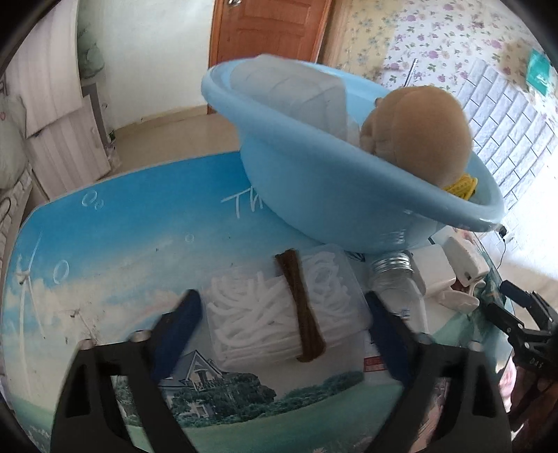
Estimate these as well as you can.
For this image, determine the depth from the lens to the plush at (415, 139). 6 cm
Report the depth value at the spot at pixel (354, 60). 115 cm
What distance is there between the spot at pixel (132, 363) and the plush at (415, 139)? 12 cm
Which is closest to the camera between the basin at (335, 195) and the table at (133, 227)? The basin
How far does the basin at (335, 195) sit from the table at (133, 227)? 15 cm
